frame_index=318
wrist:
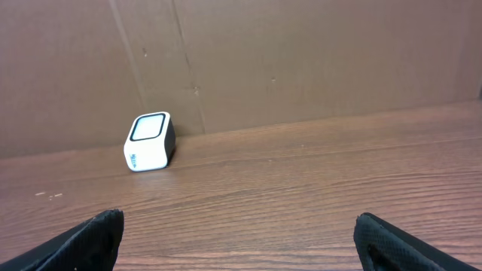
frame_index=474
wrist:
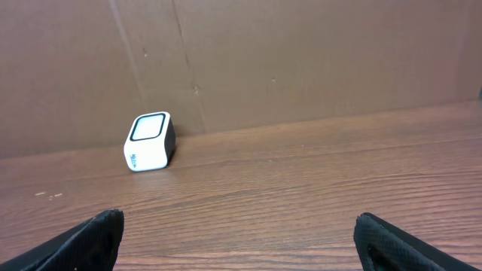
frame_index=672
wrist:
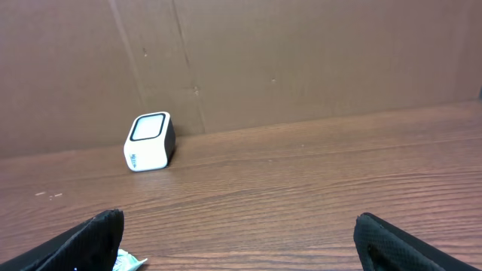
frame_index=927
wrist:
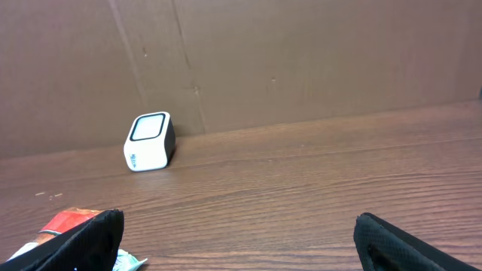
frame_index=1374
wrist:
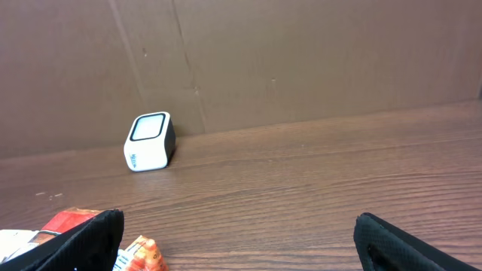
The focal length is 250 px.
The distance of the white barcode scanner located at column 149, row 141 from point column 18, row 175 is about 0.40 m.
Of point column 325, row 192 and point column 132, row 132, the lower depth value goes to point column 325, row 192.
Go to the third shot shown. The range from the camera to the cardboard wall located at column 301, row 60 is 0.57 m.
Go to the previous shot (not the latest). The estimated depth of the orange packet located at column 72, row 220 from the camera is 0.36 m.
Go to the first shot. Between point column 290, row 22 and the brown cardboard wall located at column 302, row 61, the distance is 0.09 m.
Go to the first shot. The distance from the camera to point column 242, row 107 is 0.62 m.
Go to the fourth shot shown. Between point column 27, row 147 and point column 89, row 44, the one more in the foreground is point column 89, row 44.
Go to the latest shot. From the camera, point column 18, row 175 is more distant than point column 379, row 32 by 0.09 m.
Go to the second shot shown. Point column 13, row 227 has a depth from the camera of 0.42 m.
